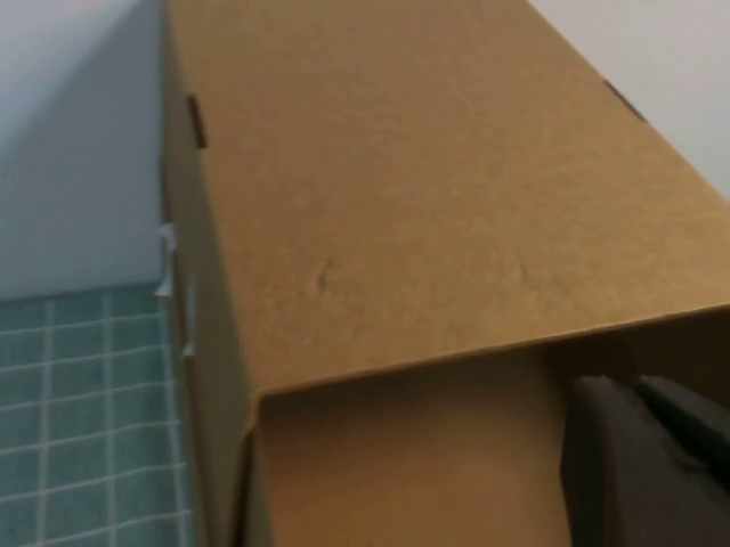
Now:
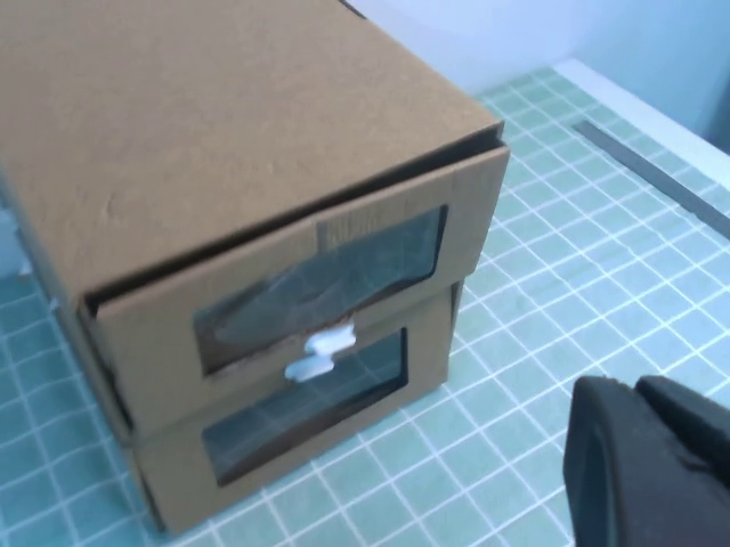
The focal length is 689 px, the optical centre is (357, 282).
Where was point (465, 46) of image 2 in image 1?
hidden
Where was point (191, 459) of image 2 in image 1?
out of view
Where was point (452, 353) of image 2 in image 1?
hidden
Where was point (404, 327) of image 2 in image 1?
hidden
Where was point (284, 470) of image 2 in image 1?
out of view
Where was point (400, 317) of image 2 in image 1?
hidden
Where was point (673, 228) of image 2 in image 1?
out of view
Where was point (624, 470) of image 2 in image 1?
on the gripper
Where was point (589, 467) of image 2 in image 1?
on the gripper
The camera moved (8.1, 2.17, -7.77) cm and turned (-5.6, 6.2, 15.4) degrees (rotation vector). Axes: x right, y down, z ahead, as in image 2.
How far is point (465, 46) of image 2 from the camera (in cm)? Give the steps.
In image 1: hidden, so can't triangulate
Estimated depth: about 87.1 cm
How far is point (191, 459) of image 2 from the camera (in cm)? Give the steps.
In image 1: out of view, so can't triangulate
Estimated depth: about 48.3 cm
